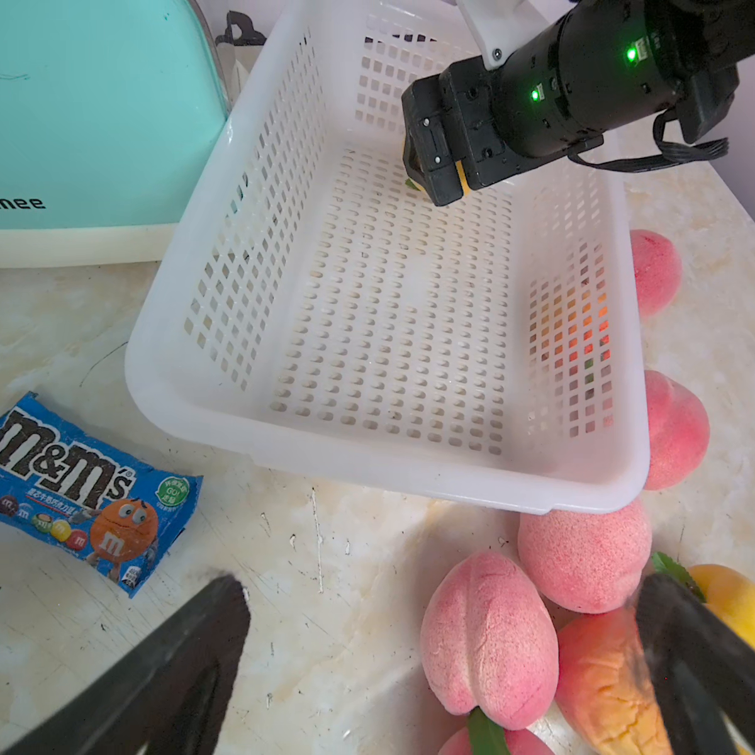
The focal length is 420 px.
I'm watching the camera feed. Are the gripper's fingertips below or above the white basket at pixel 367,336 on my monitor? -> below
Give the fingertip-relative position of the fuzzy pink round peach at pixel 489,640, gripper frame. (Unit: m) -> 0.026 meters to the right, then 0.121 meters down, then 0.066 meters forward
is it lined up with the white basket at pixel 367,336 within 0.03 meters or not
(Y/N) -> N
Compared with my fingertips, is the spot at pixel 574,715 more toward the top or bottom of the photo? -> bottom
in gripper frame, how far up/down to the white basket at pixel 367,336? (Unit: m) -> 0.040 meters down
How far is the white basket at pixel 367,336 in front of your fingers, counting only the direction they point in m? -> about 0.232 meters
